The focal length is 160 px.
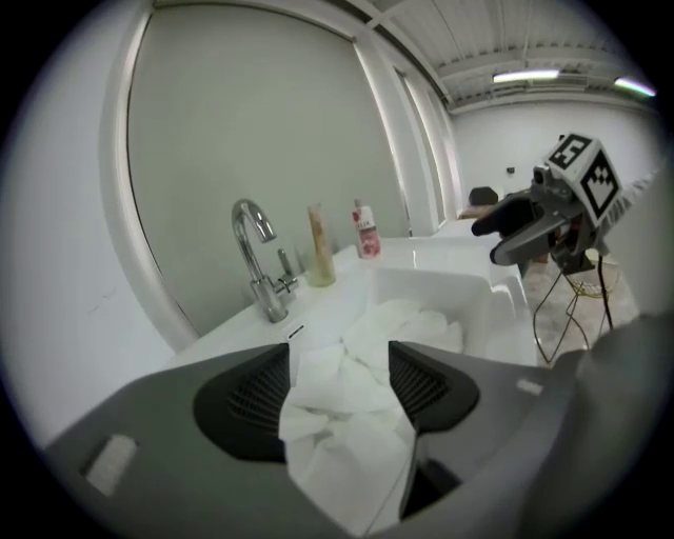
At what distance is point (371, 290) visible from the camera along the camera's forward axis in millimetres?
457

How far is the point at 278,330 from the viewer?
31.6cm

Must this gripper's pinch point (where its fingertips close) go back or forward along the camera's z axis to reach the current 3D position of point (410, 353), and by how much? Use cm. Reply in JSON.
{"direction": "back", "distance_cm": 3.9}

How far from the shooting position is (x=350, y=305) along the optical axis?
410 mm

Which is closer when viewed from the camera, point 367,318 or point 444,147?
point 367,318

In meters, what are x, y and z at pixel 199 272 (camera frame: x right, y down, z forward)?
(-0.419, 0.016, 0.384)

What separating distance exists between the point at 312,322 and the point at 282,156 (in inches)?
23.77

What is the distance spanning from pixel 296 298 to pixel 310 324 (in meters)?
0.090

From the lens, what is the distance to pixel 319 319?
0.355 m

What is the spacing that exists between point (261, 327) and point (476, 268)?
1.683 ft

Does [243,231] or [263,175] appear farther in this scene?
[263,175]

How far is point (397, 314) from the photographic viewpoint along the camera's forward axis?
1.208 ft

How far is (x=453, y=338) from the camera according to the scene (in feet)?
0.821

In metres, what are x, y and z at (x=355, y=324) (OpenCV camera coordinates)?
(0.040, 0.146, 0.382)

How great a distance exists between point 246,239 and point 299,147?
52.8cm

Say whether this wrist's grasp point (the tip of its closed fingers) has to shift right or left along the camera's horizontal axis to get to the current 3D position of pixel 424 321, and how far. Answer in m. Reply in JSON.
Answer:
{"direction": "right", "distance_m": 0.175}

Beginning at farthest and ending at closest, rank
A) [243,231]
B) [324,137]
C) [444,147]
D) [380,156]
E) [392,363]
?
1. [444,147]
2. [380,156]
3. [324,137]
4. [243,231]
5. [392,363]

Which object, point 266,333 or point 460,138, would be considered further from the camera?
point 460,138

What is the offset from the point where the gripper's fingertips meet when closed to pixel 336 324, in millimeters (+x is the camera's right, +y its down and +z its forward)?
(-15, 88, 262)

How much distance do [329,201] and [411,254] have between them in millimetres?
436

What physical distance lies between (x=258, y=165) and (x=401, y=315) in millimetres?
653

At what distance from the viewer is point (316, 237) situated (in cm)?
41.9

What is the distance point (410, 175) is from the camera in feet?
3.603

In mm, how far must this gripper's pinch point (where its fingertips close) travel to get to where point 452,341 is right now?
262

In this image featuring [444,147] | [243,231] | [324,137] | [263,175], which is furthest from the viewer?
[444,147]

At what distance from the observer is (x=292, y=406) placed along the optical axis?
8.18 inches

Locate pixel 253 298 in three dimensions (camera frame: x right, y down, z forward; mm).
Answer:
(-295, 109, 497)
